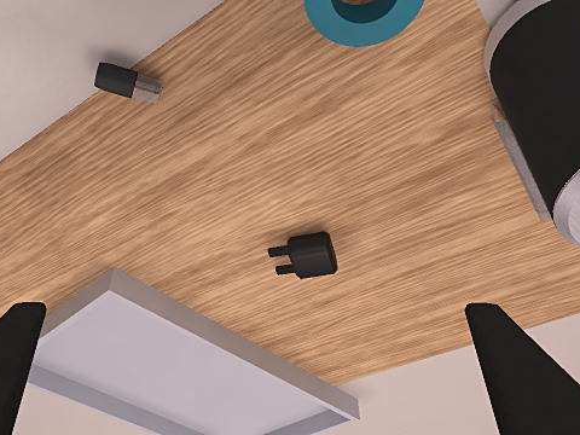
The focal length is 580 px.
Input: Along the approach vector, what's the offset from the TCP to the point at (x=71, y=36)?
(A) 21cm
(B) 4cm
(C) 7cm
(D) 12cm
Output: A
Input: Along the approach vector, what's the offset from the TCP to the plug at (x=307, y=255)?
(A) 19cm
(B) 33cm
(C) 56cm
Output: A
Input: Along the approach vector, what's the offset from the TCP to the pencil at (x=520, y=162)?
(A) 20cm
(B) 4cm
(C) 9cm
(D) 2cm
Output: A
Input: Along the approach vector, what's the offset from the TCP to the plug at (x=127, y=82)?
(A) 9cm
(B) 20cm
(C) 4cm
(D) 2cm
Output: B
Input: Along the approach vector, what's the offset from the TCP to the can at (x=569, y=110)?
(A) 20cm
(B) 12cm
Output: B
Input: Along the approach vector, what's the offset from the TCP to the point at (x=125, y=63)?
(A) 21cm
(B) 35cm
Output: A
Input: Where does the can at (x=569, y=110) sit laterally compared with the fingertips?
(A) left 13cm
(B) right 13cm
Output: B
